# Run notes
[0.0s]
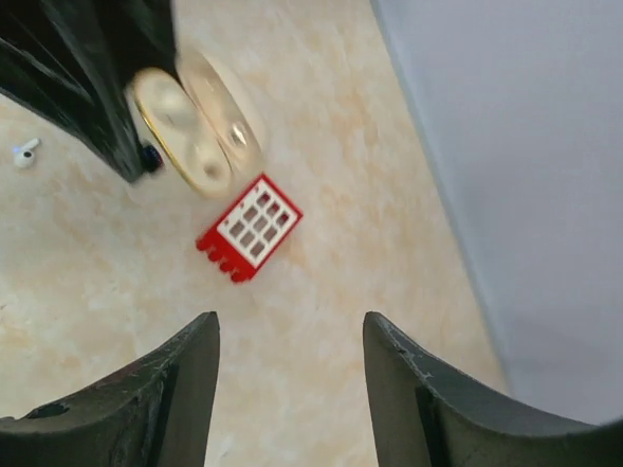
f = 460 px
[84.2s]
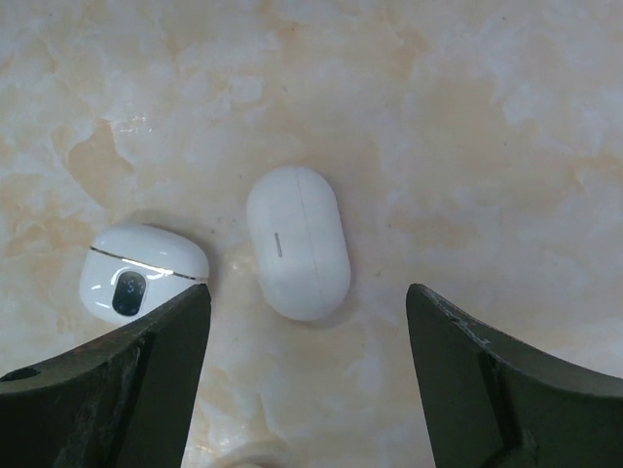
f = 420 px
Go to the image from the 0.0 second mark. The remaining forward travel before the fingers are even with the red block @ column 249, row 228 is 23.7 cm.
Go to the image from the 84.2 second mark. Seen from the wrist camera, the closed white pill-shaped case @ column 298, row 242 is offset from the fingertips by 0.4 cm left.
